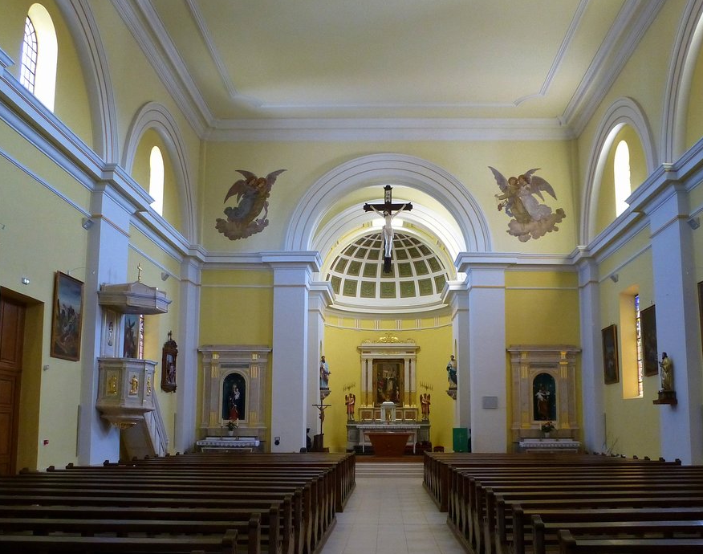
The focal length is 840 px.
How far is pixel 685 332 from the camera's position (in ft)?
38.2

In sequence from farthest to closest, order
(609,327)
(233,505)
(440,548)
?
(609,327) > (440,548) > (233,505)

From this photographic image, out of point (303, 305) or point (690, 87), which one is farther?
point (303, 305)

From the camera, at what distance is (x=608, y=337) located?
653 inches

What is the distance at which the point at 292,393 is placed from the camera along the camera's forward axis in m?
18.1

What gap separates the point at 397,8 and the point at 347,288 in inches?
648

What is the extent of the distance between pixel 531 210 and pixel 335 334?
12180 mm

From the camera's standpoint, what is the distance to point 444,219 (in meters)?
24.2

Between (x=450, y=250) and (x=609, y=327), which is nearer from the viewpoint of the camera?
(x=609, y=327)

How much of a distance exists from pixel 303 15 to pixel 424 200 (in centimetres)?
1036

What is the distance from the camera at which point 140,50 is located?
13953 mm

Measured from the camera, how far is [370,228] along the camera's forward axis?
87.8ft

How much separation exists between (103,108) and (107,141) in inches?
19.2

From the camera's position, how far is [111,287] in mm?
12298

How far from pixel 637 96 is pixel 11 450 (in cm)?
1088

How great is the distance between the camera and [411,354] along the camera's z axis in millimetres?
28928

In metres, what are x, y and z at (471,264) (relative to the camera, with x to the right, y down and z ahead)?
(2.61, -0.27, 18.17)

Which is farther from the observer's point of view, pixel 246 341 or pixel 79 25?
pixel 246 341

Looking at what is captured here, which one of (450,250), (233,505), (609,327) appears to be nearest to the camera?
(233,505)

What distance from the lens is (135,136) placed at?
542 inches

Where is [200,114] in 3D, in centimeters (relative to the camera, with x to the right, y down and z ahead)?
(-323, -348, 1788)

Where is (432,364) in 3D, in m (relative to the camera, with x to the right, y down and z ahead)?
(2.82, 3.01, 29.03)

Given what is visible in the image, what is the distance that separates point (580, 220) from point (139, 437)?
10.1 meters
